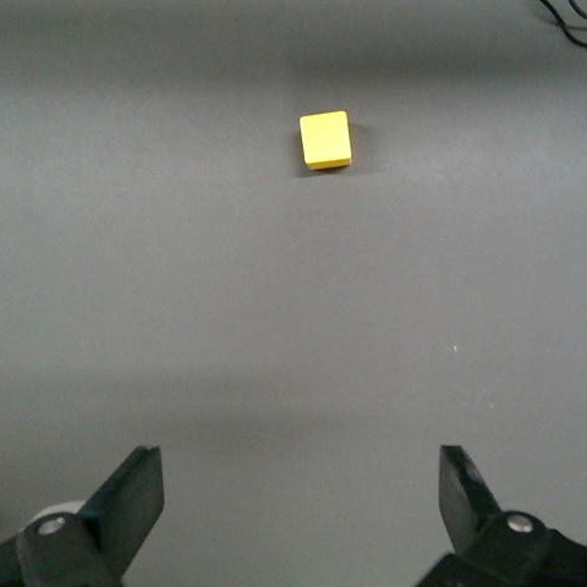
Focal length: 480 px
Width-wise, the yellow block near 323,131 comes in at 5 cm.
The yellow block near 323,131 is at a depth of 51 cm.
